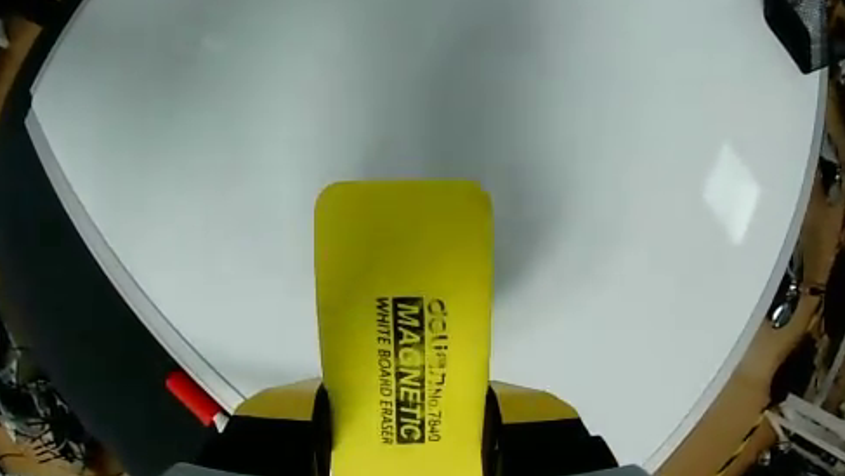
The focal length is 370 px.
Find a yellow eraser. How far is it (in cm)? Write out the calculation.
Position in the image: (403, 245)
Edges: (321, 348), (488, 348)
Size in the image = 488 − 321 = 167 px
Physical size ≈ 4.3 cm
Distance from the camera = focal length × physical size ÷ size in the image = 370 × 4.3 ÷ 167 = 9.5 cm
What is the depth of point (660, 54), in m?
0.16
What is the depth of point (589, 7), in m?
0.17
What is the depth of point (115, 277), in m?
0.18
